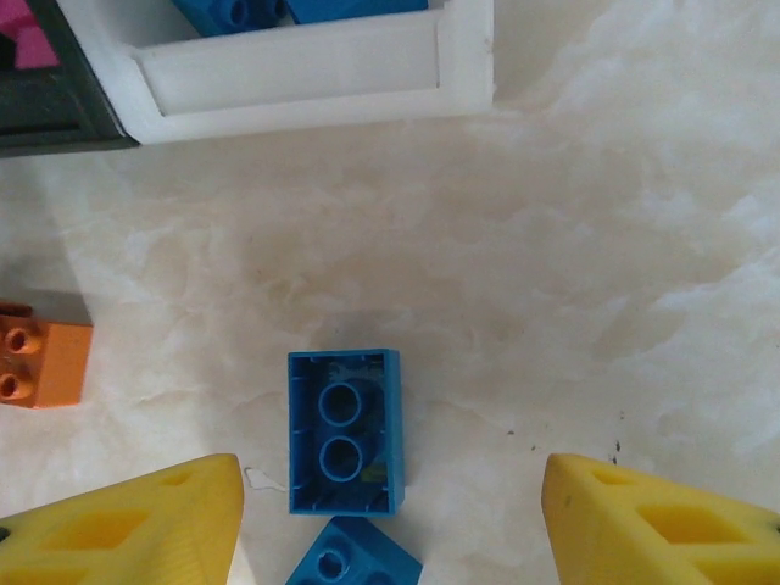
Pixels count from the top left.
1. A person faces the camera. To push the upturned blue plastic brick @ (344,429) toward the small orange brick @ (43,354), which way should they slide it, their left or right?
right
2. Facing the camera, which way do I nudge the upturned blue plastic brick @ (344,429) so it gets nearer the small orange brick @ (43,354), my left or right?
right
